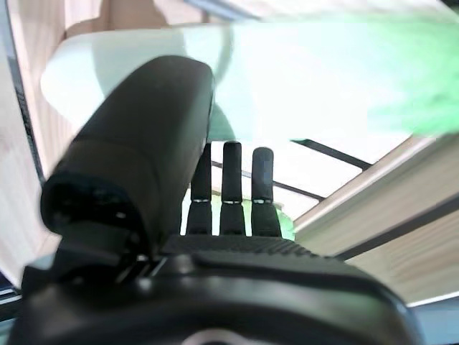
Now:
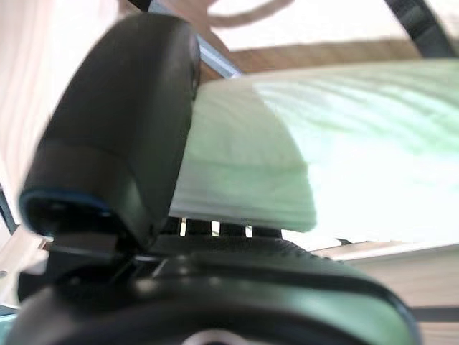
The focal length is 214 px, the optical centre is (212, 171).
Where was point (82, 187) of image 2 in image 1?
on the gripper
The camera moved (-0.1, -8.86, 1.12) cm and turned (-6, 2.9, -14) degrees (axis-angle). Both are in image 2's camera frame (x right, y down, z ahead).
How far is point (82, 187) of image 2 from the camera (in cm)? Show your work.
Match in image 1: it moves with the camera, so can't triangulate
Depth by eye ~ 4.7 cm
